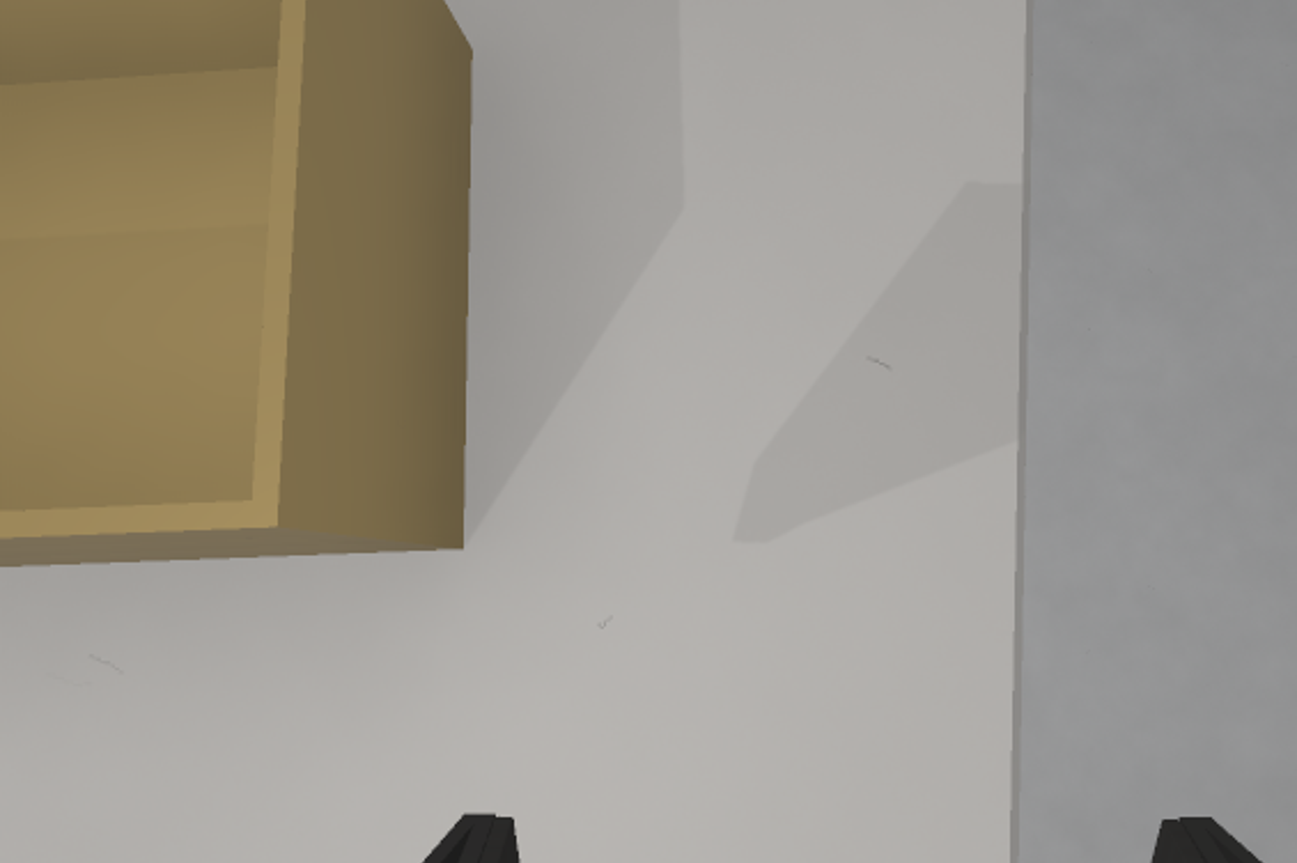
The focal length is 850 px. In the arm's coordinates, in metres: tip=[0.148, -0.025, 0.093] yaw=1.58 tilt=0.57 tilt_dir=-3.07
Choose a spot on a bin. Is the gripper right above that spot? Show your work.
Bin: pixel (182, 230)
Spot straight below the gripper: (818, 769)
Offset right in the picture: about -0.117 m
Offset up in the picture: about 0.096 m
Picture right, in the arm's axes = (cos(yaw), sin(yaw)) = (cos(1.58), sin(1.58)) = (-0.009, 1.000)
Picture up, in the arm's axes = (-sin(yaw), cos(yaw)) = (-1.000, -0.009)
Move = offset right * picture right + offset up * picture up = -0.117 * (-0.009, 1.000) + 0.096 * (-1.000, -0.009) = (-0.095, -0.118) m
Target = tip + move = (0.148, -0.025) + (-0.095, -0.118) = (0.053, -0.143) m
Distance to move = sqrt((-0.095)^2 + (-0.118)^2) = 0.151 m
Lined up (within 0.02 m)? 0.151 >= 0.02, so no
